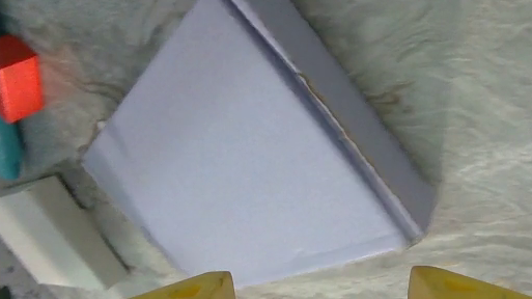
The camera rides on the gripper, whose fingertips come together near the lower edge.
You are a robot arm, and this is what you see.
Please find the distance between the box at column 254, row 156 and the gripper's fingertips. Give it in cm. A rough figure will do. 10 cm
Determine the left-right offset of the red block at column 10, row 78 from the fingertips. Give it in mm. Left: 229 mm
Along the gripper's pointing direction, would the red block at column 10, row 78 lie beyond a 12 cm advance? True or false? True
